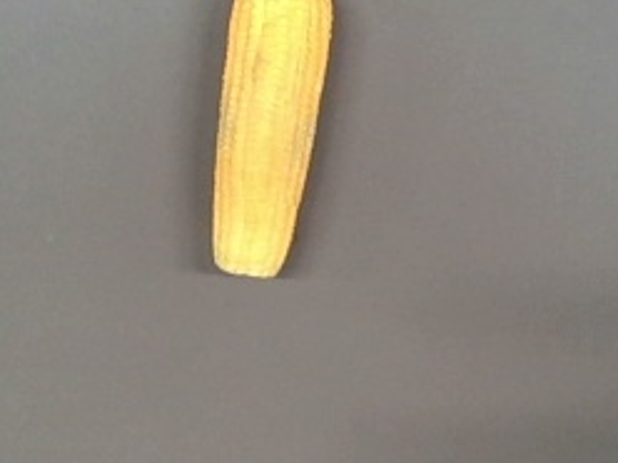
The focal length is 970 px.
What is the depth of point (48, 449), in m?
0.561
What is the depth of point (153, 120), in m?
0.520
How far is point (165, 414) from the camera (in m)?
0.558
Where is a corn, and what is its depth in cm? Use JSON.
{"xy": [280, 26], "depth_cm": 46.9}
